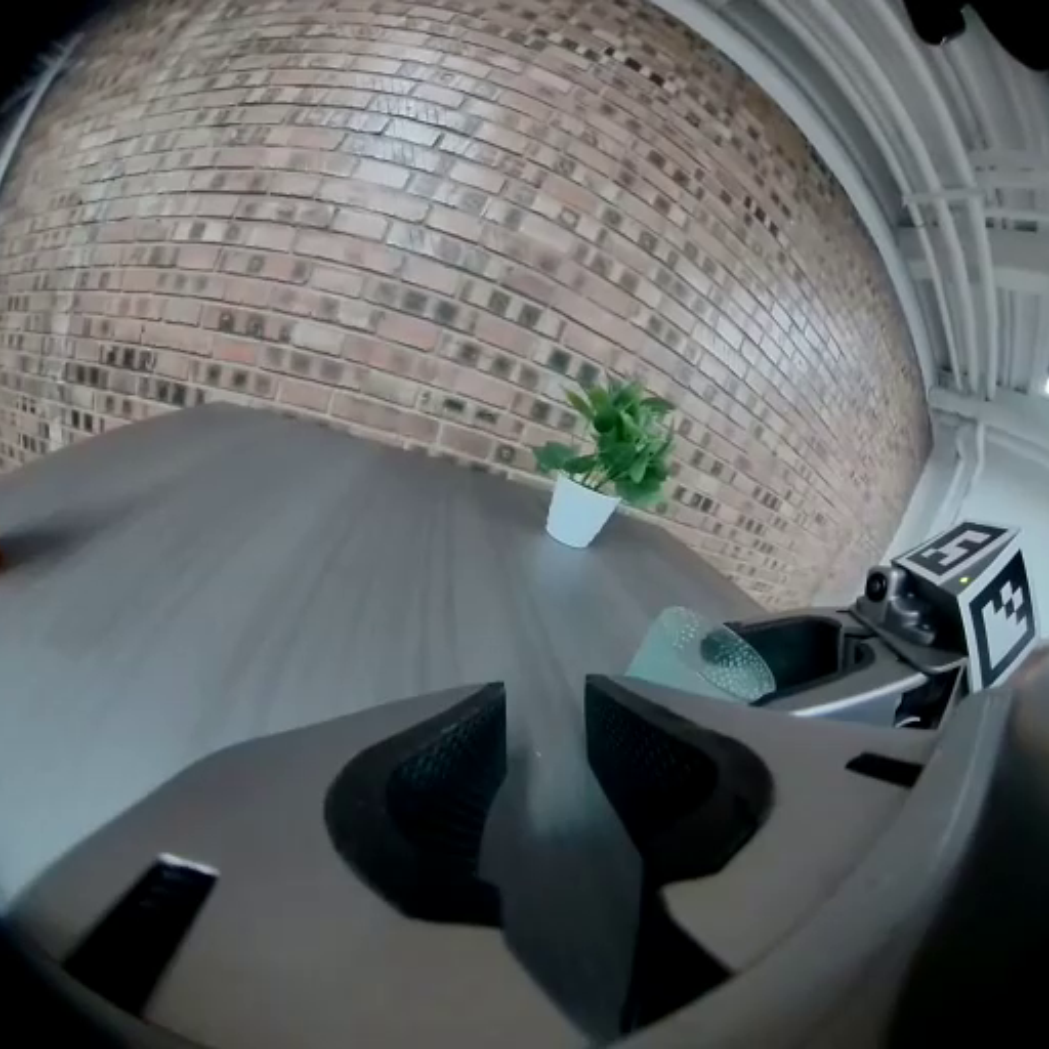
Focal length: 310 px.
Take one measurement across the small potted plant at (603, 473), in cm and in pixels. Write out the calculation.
True size ~ 20.2 cm
Endpoints: (603, 388), (603, 523)
Size in pixels = 523 - 388 = 135 px
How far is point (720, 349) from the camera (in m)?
0.728
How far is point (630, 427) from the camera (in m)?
0.395
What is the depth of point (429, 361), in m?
0.564
